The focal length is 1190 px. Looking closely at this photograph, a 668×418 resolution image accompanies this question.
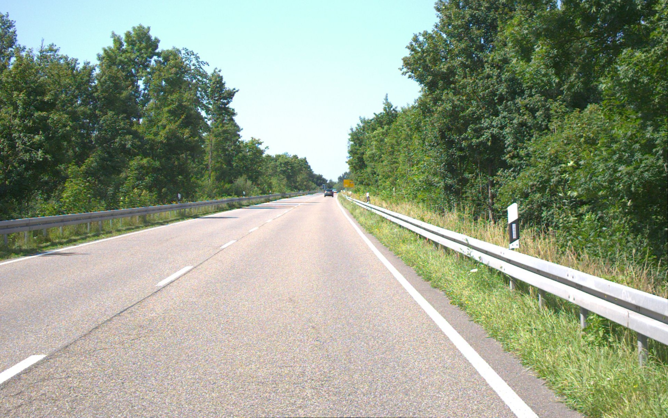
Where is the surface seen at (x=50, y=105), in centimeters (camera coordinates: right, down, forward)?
(-1148, -404, 4861)

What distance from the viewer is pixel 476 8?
4478 cm

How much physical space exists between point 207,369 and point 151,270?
12.6 meters

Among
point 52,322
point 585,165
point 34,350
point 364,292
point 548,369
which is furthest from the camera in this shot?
point 585,165

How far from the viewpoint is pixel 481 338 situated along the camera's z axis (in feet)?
40.5

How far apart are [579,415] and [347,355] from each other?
3406 mm

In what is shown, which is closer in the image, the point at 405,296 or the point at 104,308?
the point at 104,308

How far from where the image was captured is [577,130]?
115ft

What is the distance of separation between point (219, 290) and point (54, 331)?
5.46 metres

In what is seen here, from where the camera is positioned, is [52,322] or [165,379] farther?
[52,322]

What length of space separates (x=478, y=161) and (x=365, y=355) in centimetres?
3993

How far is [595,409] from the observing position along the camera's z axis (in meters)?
7.67

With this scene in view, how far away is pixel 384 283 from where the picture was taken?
19.5 metres

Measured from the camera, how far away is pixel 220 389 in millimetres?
9101

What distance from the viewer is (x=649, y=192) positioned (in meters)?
23.6

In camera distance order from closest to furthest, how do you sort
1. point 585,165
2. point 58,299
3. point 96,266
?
point 58,299
point 96,266
point 585,165

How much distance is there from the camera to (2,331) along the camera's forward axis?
506 inches

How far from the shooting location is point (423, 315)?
14573 millimetres

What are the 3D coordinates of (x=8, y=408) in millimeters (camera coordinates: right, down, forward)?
(-2261, 1412, 8329)

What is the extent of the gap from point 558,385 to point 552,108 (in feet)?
108

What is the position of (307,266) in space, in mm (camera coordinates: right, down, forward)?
(-473, 1211, 23405)

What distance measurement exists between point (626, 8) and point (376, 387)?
14082mm

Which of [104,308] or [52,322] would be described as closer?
[52,322]
